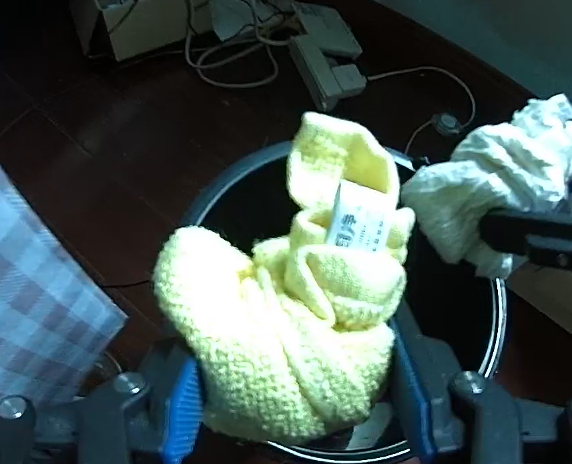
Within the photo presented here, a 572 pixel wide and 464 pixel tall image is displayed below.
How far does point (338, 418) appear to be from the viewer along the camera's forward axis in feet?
0.290

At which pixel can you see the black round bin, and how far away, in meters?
(494,335), 0.251 meters

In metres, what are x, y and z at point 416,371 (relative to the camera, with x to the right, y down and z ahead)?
(0.028, 0.031, 0.083)

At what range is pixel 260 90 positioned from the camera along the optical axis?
2.154ft

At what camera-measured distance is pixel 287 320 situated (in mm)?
93

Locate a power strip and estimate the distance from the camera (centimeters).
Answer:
(330,60), 63.6 centimeters

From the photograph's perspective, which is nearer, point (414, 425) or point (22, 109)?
point (414, 425)

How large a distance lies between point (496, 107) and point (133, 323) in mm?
724

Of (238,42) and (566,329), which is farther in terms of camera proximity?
(238,42)

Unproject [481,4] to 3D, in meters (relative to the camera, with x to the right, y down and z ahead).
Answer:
(0.343, -0.395, 0.574)

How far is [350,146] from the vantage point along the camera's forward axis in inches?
4.38

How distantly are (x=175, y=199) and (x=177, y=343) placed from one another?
483 millimetres

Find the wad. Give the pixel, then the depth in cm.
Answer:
[498, 174], 13.5 cm

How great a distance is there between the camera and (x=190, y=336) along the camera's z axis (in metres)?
0.091

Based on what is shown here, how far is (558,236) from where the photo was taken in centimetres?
11.8

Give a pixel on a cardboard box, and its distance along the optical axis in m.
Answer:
[124, 8], 0.571 m

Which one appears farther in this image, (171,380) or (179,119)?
(179,119)

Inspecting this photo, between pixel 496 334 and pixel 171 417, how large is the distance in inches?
9.74

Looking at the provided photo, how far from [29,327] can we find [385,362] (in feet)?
0.499

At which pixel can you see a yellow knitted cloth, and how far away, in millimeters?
(290, 307), 94 millimeters

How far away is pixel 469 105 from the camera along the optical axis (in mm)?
688

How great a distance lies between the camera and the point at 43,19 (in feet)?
2.344
